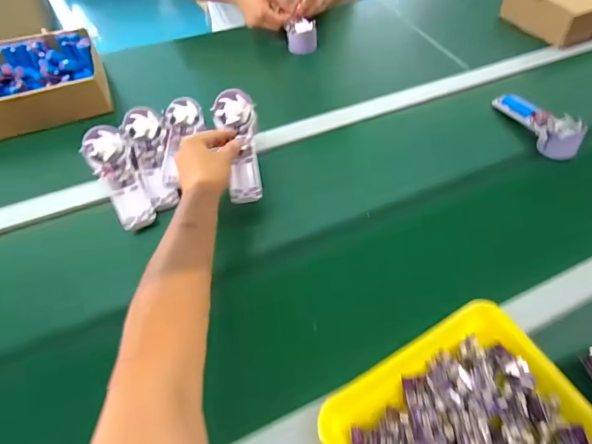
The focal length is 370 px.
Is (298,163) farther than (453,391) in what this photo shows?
Yes

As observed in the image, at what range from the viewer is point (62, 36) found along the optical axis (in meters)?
0.75

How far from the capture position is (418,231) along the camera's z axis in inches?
35.69

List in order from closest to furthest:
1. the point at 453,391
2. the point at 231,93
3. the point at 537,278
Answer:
the point at 453,391 < the point at 231,93 < the point at 537,278

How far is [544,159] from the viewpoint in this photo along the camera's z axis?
2.072ft

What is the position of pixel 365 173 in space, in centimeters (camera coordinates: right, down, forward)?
(19.0, -13.0, 97.4)

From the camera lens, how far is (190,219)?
0.41m

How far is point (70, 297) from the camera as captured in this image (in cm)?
80.0

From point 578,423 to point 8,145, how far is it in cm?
103.1

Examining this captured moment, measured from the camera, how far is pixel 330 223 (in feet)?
3.35

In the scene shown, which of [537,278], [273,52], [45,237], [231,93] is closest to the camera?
[231,93]

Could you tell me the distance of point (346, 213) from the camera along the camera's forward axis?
1.01 metres

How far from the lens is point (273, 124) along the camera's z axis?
1.07 m

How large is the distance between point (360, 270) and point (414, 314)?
179mm

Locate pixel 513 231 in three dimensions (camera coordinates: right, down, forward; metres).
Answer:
(0.449, 0.021, 0.722)

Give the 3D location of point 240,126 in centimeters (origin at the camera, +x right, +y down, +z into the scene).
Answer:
(-8.2, -14.7, 58.2)

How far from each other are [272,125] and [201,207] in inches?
27.28

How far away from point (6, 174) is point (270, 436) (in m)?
0.76

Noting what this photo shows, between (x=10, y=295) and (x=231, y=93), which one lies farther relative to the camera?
(x=10, y=295)

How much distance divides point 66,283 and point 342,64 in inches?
32.41

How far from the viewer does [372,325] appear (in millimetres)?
976

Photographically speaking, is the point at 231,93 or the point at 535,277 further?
the point at 535,277

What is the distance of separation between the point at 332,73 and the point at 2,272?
83.9cm
